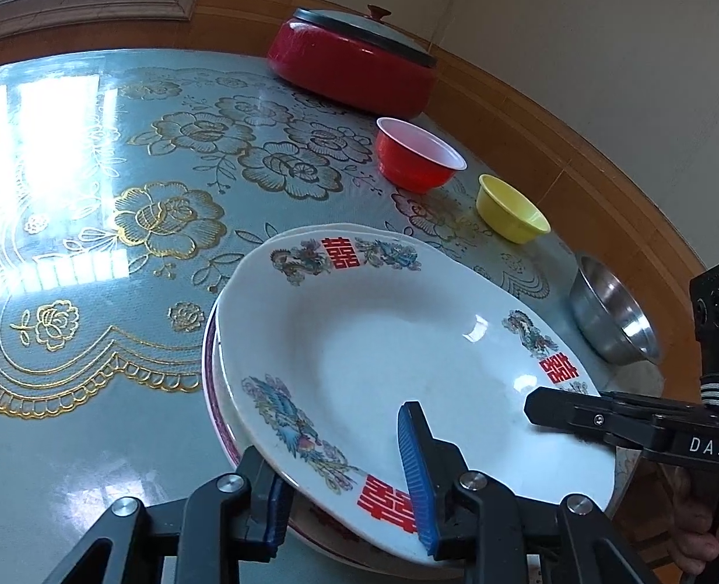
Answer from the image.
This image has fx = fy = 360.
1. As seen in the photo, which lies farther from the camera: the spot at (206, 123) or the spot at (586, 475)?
spot at (206, 123)
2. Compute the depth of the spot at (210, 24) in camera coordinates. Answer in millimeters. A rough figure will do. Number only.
952
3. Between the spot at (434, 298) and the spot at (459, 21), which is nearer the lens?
spot at (434, 298)
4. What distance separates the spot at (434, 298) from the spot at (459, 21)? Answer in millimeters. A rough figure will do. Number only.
1756
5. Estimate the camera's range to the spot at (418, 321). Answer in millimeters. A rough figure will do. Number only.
201
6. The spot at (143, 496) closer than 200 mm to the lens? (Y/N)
Y
